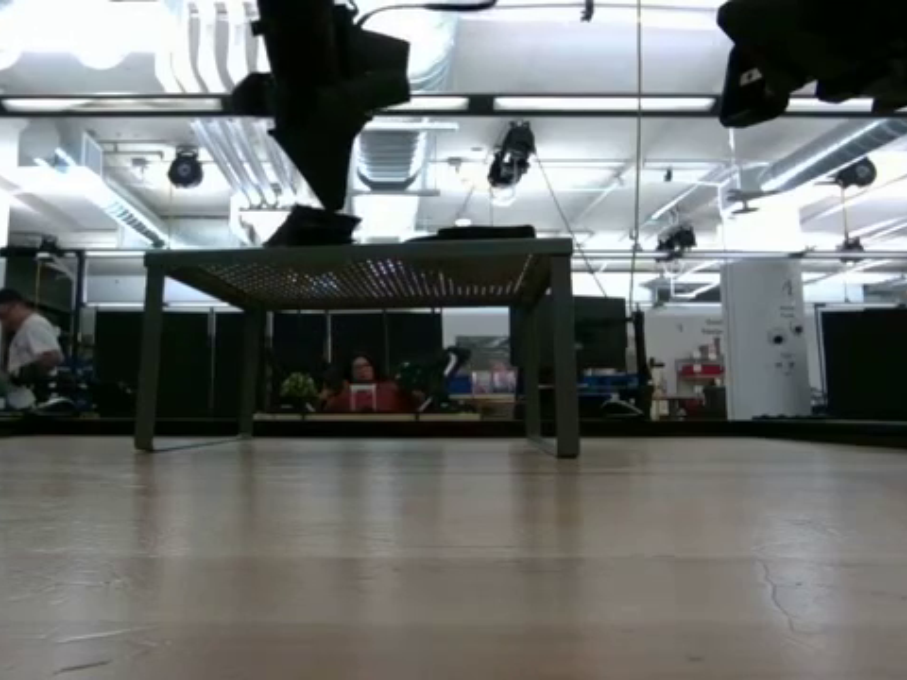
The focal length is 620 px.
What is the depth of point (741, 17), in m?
0.360
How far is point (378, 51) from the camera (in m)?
0.471
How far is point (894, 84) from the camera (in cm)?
37.3
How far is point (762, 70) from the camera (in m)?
0.388
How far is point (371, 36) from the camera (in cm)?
46.4
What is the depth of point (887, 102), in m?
0.402
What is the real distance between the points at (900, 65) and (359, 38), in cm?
33.8
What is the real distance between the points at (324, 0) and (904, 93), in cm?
37.7
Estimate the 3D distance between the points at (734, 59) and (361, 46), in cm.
27.9
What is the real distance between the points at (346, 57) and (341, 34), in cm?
1.7
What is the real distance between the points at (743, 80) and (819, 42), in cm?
10.3
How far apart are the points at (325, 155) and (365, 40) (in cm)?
8.8
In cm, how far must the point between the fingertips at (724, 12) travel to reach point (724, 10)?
0.3
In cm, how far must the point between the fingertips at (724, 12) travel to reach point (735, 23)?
1.1
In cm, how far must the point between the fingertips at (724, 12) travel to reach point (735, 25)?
1.1
